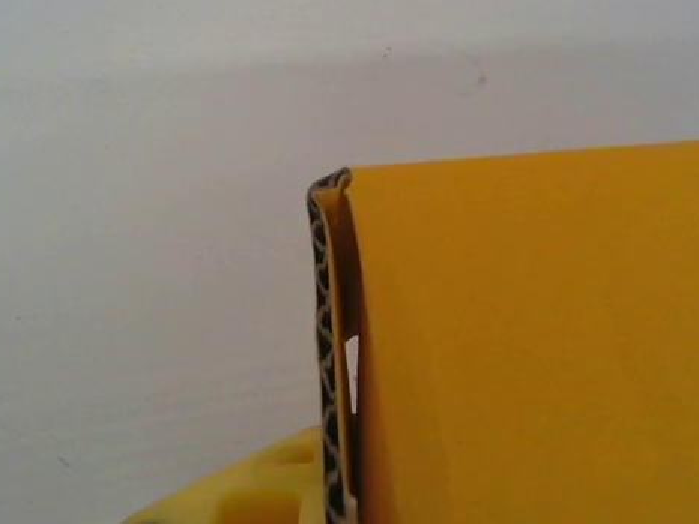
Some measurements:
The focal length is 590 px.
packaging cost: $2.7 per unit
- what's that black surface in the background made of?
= the background surface isn't black, it's a pale greyish white.
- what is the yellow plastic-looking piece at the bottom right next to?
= the corrugated cardboard edge
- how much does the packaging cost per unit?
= the packaging costs $2.7 per unit.
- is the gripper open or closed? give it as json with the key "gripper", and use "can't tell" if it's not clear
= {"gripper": "can't tell"}
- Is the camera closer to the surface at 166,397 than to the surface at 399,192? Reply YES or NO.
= NO
